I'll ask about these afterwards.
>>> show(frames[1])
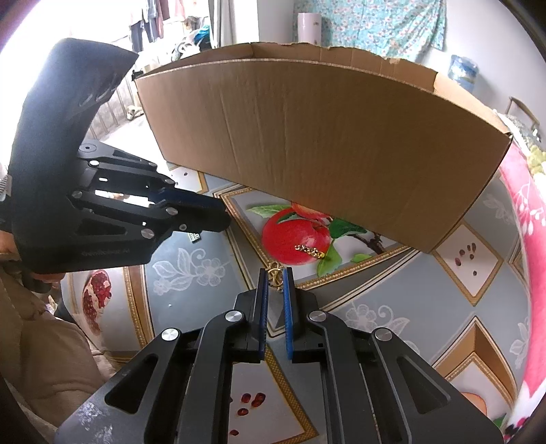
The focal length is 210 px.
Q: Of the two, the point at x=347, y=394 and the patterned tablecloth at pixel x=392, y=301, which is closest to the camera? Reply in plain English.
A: From the camera's viewpoint, the closer of the point at x=347, y=394 and the patterned tablecloth at pixel x=392, y=301 is the point at x=347, y=394.
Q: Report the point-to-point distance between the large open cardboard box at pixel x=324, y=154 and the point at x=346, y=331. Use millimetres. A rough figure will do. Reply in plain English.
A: Going straight from the large open cardboard box at pixel x=324, y=154 to the point at x=346, y=331 covers 97 millimeters.
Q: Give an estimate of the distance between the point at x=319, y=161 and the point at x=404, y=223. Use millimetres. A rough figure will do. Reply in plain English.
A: The distance from the point at x=319, y=161 to the point at x=404, y=223 is 73 millimeters.
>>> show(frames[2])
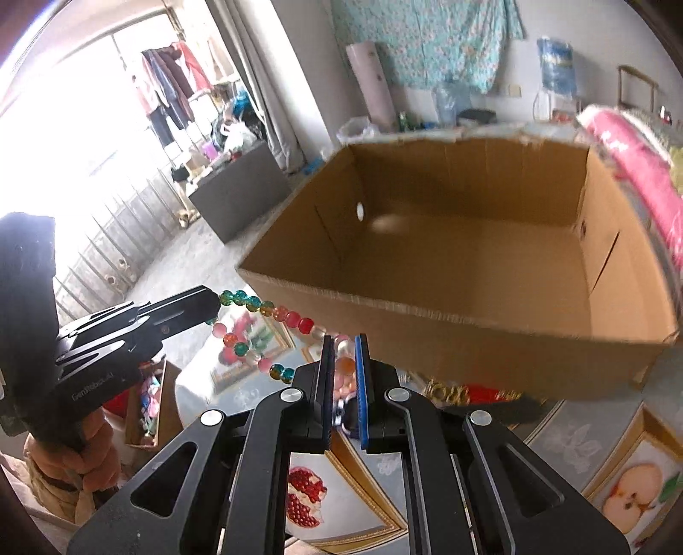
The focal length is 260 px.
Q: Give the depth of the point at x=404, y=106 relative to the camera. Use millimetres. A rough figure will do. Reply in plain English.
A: Judging by eye, the point at x=404, y=106 is 1570 millimeters from the camera.
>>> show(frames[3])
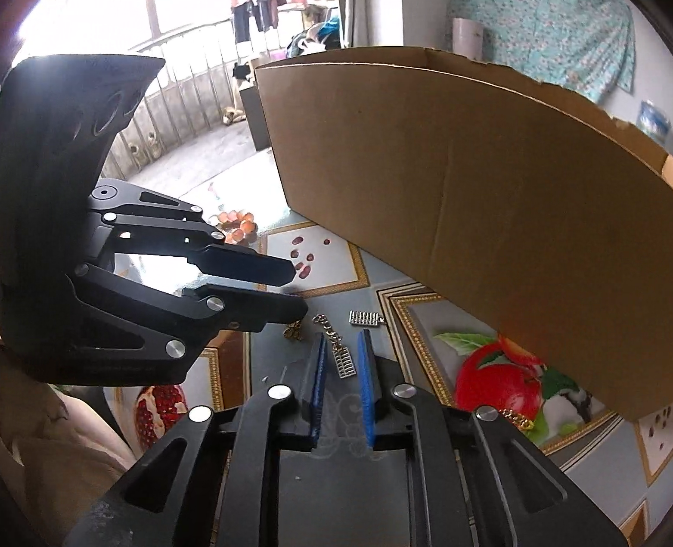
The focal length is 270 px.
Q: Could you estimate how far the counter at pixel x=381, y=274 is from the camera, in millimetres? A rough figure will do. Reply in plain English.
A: The counter at pixel x=381, y=274 is at a depth of 155 millimeters.
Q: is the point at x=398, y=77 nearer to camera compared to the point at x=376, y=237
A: Yes
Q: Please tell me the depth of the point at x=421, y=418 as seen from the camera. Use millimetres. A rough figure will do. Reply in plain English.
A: The camera is separated from the point at x=421, y=418 by 63 millimeters.
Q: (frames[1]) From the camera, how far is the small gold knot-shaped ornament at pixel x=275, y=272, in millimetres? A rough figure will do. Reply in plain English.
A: The distance from the camera to the small gold knot-shaped ornament at pixel x=275, y=272 is 135 millimeters.
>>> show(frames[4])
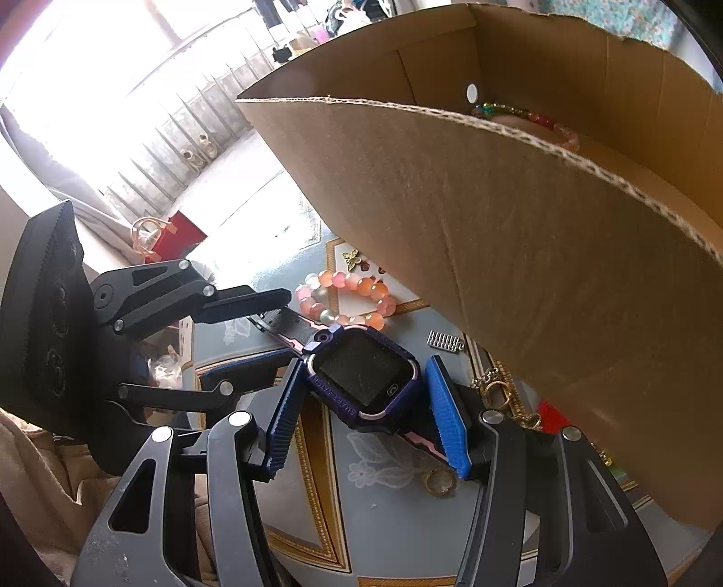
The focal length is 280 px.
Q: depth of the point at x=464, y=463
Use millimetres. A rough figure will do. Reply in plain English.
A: In this image, the depth of the point at x=464, y=463 is roughly 65 millimeters.
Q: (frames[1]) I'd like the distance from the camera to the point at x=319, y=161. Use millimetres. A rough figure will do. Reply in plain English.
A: The point at x=319, y=161 lies at roughly 126 millimeters from the camera.
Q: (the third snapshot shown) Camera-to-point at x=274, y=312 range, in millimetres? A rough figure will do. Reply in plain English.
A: The point at x=274, y=312 has a depth from the camera of 117 millimeters.
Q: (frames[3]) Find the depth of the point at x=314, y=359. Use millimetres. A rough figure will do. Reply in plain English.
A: In camera coordinates, the point at x=314, y=359 has a depth of 95 millimeters.
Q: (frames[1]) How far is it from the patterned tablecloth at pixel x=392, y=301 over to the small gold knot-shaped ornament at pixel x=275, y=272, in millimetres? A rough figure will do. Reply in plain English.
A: The real-world distance between the patterned tablecloth at pixel x=392, y=301 and the small gold knot-shaped ornament at pixel x=275, y=272 is approximately 82 millimeters.
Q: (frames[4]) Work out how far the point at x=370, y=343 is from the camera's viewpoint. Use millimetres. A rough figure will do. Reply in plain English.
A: The estimated depth of the point at x=370, y=343 from the camera is 132 millimeters.
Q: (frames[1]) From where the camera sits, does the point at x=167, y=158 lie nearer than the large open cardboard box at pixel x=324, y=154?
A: No
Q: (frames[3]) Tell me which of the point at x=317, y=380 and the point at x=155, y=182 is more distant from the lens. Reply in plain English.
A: In terms of distance to the camera, between the point at x=317, y=380 and the point at x=155, y=182 the larger belongs to the point at x=155, y=182.
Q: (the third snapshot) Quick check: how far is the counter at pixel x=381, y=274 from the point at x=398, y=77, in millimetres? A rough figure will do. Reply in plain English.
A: Measured point to point, the counter at pixel x=381, y=274 and the point at x=398, y=77 are 109 millimeters apart.
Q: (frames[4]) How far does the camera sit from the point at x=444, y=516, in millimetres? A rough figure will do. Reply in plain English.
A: The distance from the camera to the point at x=444, y=516 is 118 millimeters.
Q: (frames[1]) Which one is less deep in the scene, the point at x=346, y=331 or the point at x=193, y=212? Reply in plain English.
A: Between the point at x=346, y=331 and the point at x=193, y=212, the one more in the foreground is the point at x=346, y=331.
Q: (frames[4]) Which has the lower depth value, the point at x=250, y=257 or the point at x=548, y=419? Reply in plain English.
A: When the point at x=250, y=257 and the point at x=548, y=419 are compared by distance to the camera, the closer is the point at x=548, y=419.
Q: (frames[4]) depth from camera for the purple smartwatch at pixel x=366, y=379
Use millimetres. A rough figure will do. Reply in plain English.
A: In camera coordinates, the purple smartwatch at pixel x=366, y=379 has a depth of 121 millimeters.
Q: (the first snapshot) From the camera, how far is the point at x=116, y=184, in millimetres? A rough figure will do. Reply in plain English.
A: The scene depth at the point at x=116, y=184 is 116 millimeters.
